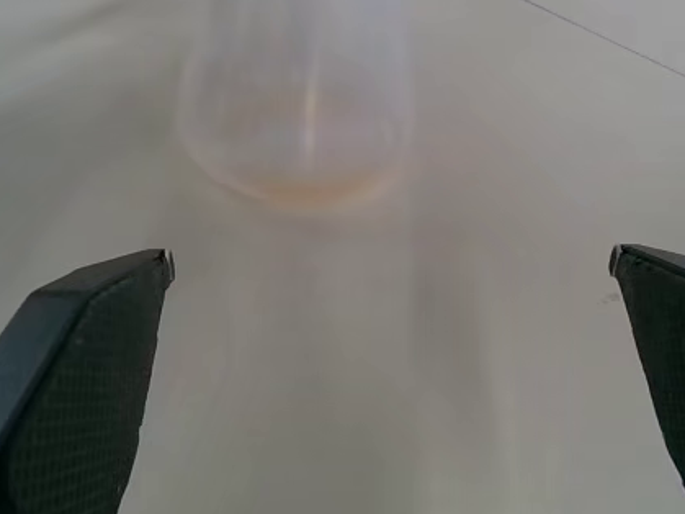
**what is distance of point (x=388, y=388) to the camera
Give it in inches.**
7.3

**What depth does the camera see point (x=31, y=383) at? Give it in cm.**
6.3

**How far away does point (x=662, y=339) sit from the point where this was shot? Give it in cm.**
8.6

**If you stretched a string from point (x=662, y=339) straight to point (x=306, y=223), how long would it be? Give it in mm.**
157

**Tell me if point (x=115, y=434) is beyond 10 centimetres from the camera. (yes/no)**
no

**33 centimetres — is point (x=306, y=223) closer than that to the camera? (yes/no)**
yes

